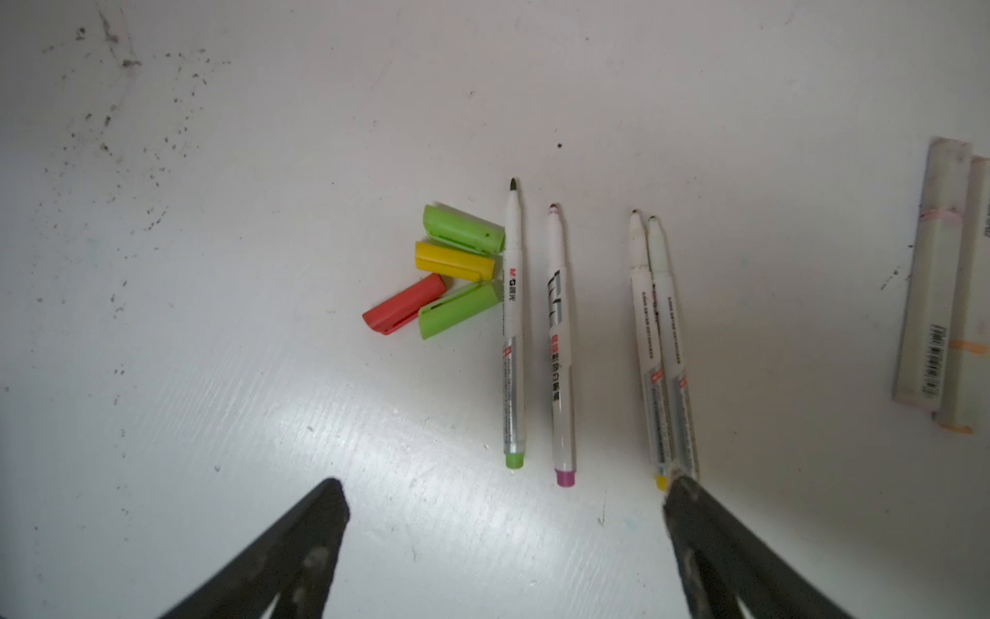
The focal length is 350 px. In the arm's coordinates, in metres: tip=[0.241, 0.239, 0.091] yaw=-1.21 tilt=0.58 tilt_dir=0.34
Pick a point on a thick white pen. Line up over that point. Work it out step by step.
Thick white pen: at (644, 314)
Spot straight below the gripper: (501, 428)
Offset right in the image ≈ 0.072 m
Offset up in the image ≈ 0.052 m
Image right, in the arm's axes = (cos(yaw), sin(yaw)) = (cos(-1.21), sin(-1.21)) = (0.353, -0.936)
Image up, in the arm's axes = (-sin(yaw), cos(yaw)) = (0.936, 0.353)
Move = offset right × image right + offset up × image up = 0.072 × (0.353, -0.936) + 0.052 × (0.936, 0.353) = (0.074, -0.049) m
Target = tip + move = (0.241, 0.239) + (0.074, -0.049) = (0.315, 0.190) m
Length of the move = √(0.074² + (-0.049)²) = 0.089 m
Lined up to begin with (within 0.02 m)? 0.089 ≥ 0.02, so no
